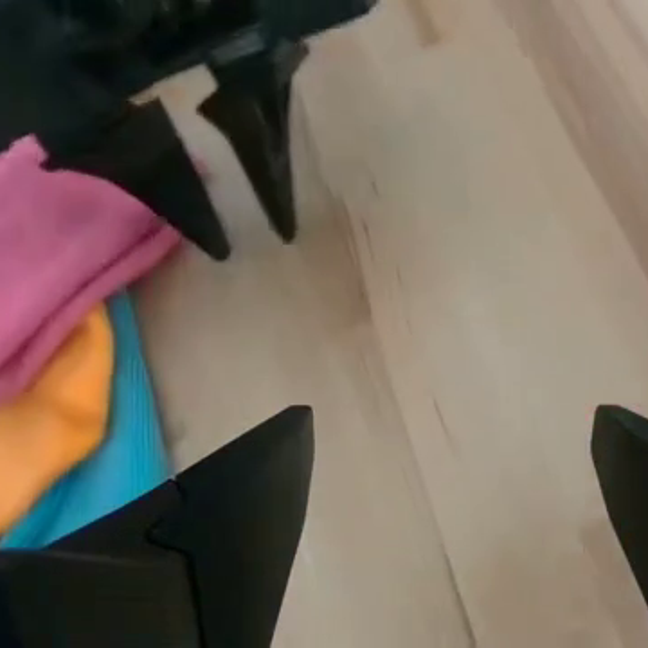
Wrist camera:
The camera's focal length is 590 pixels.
The gripper must shift which way to line up with the pink towel at (x=6, y=242), left or right?
Answer:
left
How far past the fingertips, in the pointing direction, is the pink towel at (x=6, y=242)?
Answer:
156 mm
Up-down offset from the TCP line to the pink towel at (x=6, y=242), per the wrist camera?
Answer:
1 mm up
